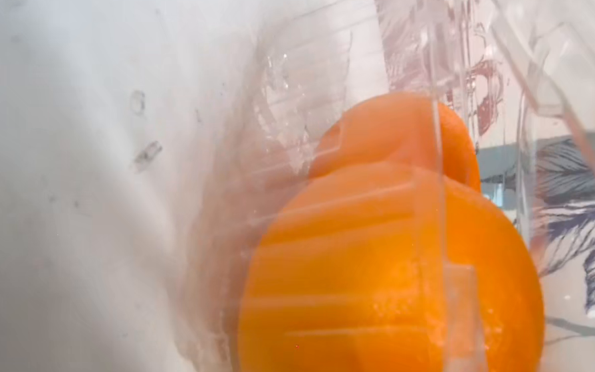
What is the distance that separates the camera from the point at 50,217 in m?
0.064

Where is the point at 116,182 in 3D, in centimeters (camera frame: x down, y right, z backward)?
(0.0, -3.1, -7.8)

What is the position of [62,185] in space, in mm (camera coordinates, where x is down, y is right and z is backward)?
(0, -35, -67)

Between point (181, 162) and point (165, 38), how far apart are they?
0.077 feet

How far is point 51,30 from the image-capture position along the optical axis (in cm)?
6.9

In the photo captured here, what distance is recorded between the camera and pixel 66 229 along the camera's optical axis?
0.217 ft

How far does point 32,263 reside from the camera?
2.38 inches

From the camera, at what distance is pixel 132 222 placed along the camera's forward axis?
0.080m

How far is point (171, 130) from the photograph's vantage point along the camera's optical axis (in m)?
0.096

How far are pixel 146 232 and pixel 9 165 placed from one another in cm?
2.7

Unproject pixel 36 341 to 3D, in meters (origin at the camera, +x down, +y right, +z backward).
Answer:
(0.020, -0.035, -0.059)

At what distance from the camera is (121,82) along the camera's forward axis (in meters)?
0.082

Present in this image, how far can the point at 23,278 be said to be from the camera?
0.059m

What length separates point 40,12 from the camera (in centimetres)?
6.8
